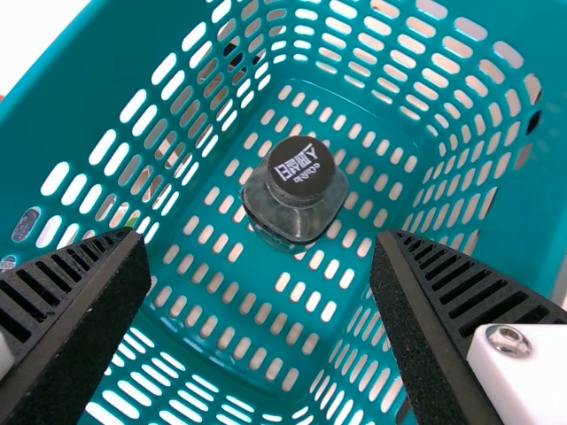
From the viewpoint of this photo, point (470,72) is 286 mm away.
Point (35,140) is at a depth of 177 mm.
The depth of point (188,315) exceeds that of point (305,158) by 136 mm.
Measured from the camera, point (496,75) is 271 mm away.
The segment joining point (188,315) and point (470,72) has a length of 335 mm.
